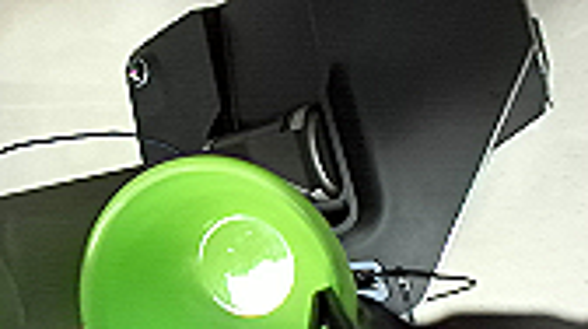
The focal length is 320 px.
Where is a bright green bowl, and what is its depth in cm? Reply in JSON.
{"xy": [215, 253], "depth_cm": 18.1}
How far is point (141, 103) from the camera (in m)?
0.618
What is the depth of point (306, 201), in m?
0.144
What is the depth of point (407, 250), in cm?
38.6
